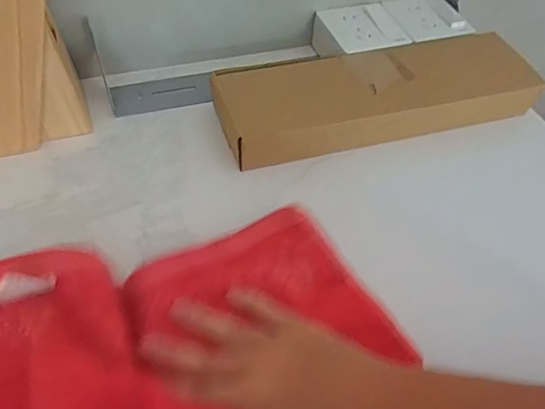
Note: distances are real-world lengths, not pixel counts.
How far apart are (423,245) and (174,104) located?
0.295 meters

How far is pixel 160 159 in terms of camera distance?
0.429 m

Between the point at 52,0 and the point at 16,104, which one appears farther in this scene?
the point at 52,0

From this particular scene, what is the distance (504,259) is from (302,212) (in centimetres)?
18.7

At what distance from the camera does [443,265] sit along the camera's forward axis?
0.388m

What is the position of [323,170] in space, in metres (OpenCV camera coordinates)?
(0.050, -0.032, 0.431)

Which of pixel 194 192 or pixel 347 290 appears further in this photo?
pixel 194 192

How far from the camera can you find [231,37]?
0.547m

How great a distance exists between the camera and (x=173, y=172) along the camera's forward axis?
16.55 inches

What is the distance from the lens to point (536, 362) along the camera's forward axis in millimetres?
323

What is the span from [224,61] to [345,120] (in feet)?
0.604

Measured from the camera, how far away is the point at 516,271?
378 mm

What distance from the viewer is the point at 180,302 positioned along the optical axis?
303mm

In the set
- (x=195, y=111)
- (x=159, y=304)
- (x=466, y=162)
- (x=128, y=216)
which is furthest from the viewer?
(x=195, y=111)

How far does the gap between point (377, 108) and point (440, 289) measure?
18.8cm

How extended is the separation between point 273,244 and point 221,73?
197 millimetres

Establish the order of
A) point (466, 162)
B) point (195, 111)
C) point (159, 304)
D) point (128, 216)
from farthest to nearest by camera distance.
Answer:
1. point (195, 111)
2. point (466, 162)
3. point (128, 216)
4. point (159, 304)

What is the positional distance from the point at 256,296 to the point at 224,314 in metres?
0.027

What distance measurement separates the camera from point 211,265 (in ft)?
1.069

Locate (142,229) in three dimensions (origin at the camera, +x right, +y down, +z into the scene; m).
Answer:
(-0.113, 0.023, 0.378)

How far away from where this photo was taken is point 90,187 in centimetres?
40.1

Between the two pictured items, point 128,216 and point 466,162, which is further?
point 466,162

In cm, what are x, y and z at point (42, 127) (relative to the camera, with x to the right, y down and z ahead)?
(-21.8, -7.1, 42.7)
